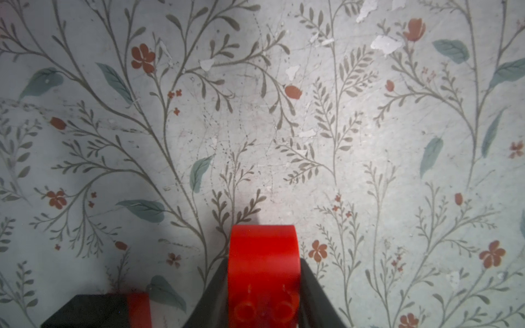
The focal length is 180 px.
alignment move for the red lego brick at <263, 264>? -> Right: 0.000 metres, up: 0.016 metres
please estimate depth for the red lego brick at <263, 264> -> 0.079 metres
